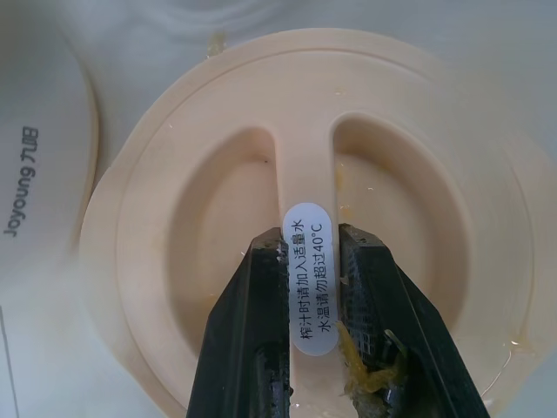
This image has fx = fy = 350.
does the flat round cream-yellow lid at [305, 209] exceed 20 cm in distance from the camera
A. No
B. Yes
A.

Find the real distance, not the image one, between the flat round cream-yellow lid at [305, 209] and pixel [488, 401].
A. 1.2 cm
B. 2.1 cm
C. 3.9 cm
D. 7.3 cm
D.

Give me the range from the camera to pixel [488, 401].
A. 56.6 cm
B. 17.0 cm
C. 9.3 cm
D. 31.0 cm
C.

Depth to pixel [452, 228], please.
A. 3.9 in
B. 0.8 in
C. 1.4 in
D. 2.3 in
A.

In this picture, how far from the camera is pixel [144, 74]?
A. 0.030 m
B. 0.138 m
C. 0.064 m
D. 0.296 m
B.

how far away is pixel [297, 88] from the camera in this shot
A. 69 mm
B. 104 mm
B.

